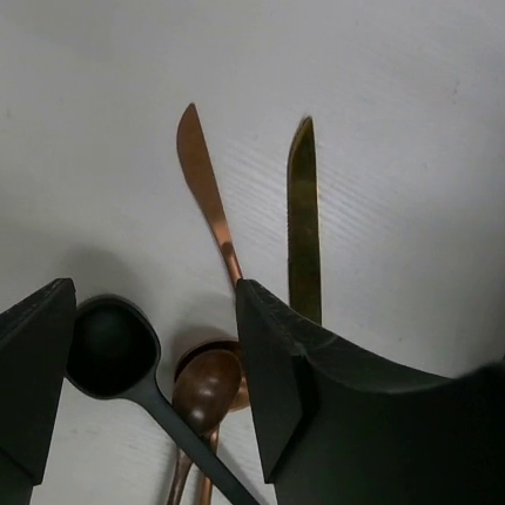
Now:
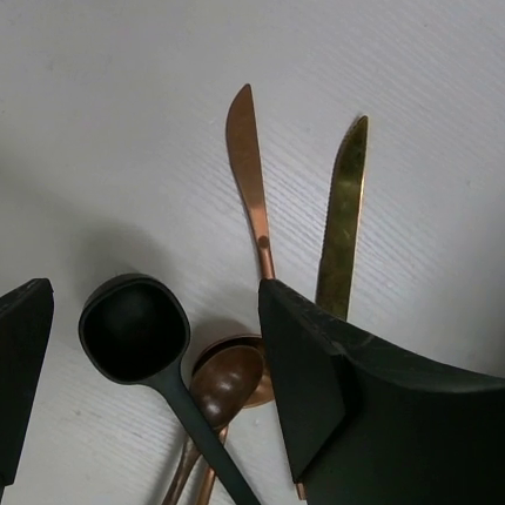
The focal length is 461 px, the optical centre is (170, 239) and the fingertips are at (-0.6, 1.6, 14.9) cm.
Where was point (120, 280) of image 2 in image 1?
[91, 300]
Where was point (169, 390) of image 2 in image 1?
[149, 401]
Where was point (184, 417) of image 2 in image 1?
[168, 426]
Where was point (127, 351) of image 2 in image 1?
[105, 368]
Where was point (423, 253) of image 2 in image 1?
[390, 239]
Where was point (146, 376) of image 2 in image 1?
[123, 390]
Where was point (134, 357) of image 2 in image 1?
[112, 373]
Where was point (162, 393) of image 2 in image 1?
[142, 405]
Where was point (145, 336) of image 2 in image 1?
[121, 352]
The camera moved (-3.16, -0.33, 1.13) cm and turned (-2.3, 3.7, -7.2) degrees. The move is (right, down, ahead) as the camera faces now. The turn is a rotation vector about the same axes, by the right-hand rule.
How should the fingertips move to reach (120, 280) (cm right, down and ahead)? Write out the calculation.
In image 1: (91, 300)
Lens distortion: small
Corrected for the turn = (91, 300) rotated by (2.3, -3.7, 7.2) degrees = (54, 270)
Shift in x = 54 − 120 = -66 px
Pixels from centre = 54 − 170 = -116 px
Depth = (focal length × move right − pixels from centre × move ahead) ÷ shift = (461 × (-3.16) − (-116) × 1.13) ÷ (-66) = (-1456.76 − (-131.08)) ÷ (-66) = -1325.68 ÷ (-66) = 20.1 cm
Right of the camera = (x − centre x) × depth ÷ focal length = (120 − 170) × 20.1 ÷ 461 = -2.2 cm
Down from the camera = (y − centre y) × depth ÷ focal length = (280 − 239) × 20.1 ÷ 461 = 1.8 cm
Offset = (right, down, depth) − fingertips = (-2.2, 1.8, 20.1) − (-0.6, 1.6, 14.9) = (-1.6, 0.2, 5.2) cm
If I closed now, would that point be between the fingertips? no
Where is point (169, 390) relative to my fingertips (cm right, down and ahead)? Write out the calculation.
In image 1: (149, 401)
Lens distortion: small
Corrected for the turn = (149, 401) rotated by (2.3, -3.7, 7.2) degrees = (101, 376)
Shift in x = 101 − 169 = -68 px
Pixels from centre = 101 − 170 = -69 px
Depth = (focal length × move right − pixels from centre × move ahead) ÷ shift = (461 × (-3.16) − (-69) × 1.13) ÷ (-68) = (-1456.76 − (-77.97)) ÷ (-68) = -1378.79 ÷ (-68) = 20.3 cm
Right of the camera = (x − centre x) × depth ÷ focal length = (169 − 170) × 20.3 ÷ 461 = 0.0 cm
Down from the camera = (y − centre y) × depth ÷ focal length = (390 − 239) × 20.3 ÷ 461 = 6.6 cm
Offset = (right, down, depth) − fingertips = (0.0, 6.6, 20.3) − (-0.6, 1.6, 14.9) = (0.6, 5.0, 5.4) cm
If I closed now, would that point be between the fingertips? no
